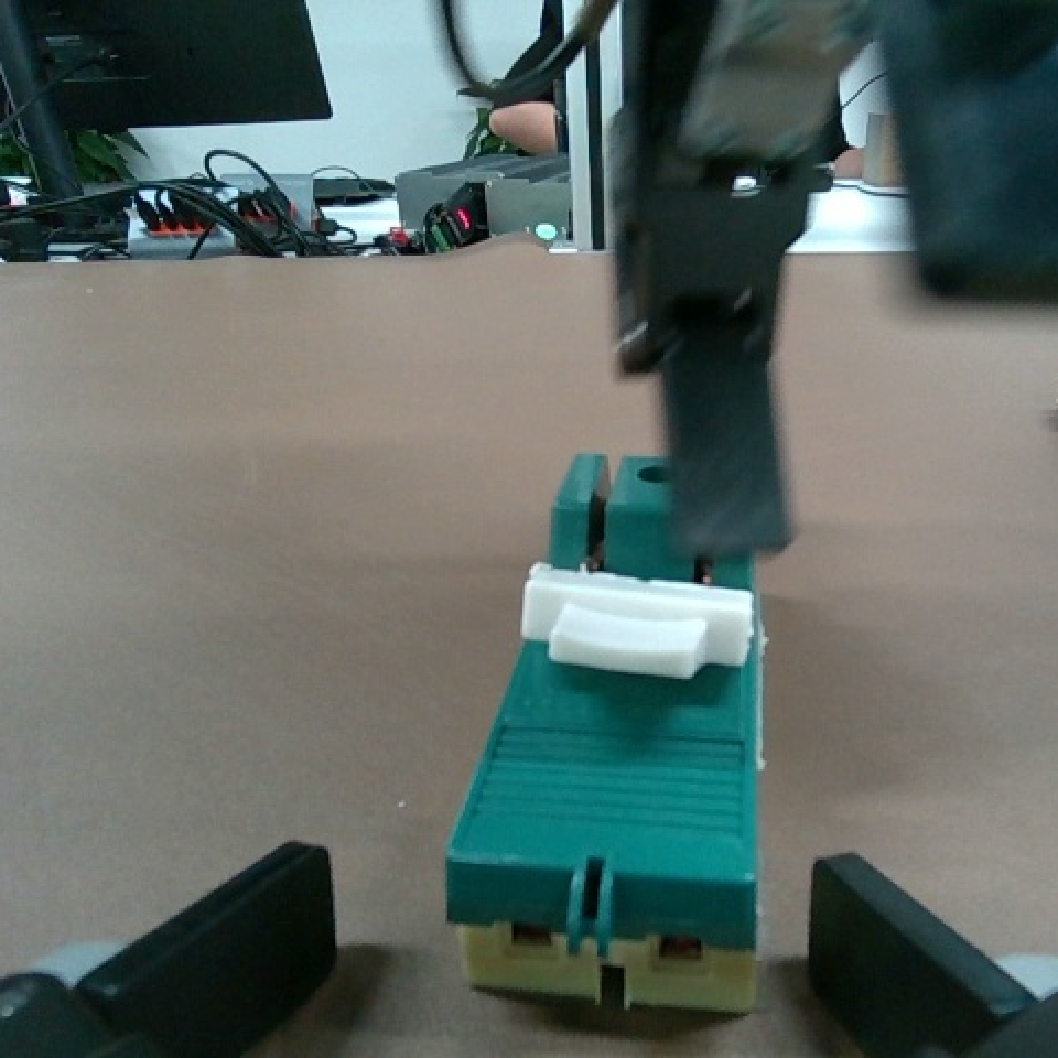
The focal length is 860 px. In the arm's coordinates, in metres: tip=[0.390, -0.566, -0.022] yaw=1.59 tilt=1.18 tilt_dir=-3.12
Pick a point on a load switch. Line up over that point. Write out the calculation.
Load switch: at (618, 772)
Going straight down, the gripper lands at: (581, 861)
Error right in the image: about 0.009 m
Error up in the image: about -0.019 m, after correcting for the viewing angle (in raw pixels, the point is above the landing spot)
Image right, in the arm's axes = (cos(yaw), sin(yaw)) = (cos(1.59), sin(1.59)) = (-0.019, 1.000)
Image up, in the arm's axes = (-sin(yaw), cos(yaw)) = (-1.000, -0.019)
Move = error right * image right + error up * image up = 0.009 * (-0.019, 1.000) + (-0.019) * (-1.000, -0.019) = (0.019, 0.009) m
Target = tip + move = (0.390, -0.566) + (0.019, 0.009) = (0.409, -0.557) m
Length of the move = sqrt(0.019^2 + 0.009^2) = 0.021 m
Lined up before the move (within 0.02 m)? 0.021 >= 0.02, so no
